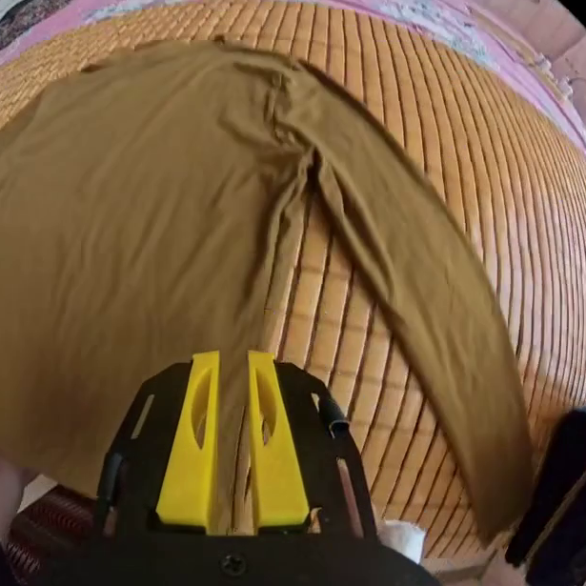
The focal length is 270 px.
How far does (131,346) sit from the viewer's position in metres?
0.202

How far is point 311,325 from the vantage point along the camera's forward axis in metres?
0.229

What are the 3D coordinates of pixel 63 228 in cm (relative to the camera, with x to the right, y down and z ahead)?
(-23.4, -8.4, 21.4)

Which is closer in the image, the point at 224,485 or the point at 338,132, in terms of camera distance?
the point at 224,485

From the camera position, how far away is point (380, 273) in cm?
23.5

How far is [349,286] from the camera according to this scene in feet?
0.782

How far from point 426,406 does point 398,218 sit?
0.178m

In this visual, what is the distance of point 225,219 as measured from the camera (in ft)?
0.762

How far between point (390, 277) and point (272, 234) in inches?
4.20

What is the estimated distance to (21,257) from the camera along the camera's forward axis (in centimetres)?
20.1

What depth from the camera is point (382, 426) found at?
0.222 metres

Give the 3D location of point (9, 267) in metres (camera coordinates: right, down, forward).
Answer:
(-0.319, -0.054, 0.197)

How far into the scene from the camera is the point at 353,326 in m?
0.232

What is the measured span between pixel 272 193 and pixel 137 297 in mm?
152

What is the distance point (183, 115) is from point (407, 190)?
9.62 inches

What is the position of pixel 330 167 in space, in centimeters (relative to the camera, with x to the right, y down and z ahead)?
(3.8, -11.7, 24.2)

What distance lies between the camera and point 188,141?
0.810 feet

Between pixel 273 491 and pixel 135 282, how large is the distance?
21.8cm

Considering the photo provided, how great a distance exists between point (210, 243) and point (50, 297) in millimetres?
178

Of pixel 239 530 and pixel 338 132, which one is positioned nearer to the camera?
pixel 239 530
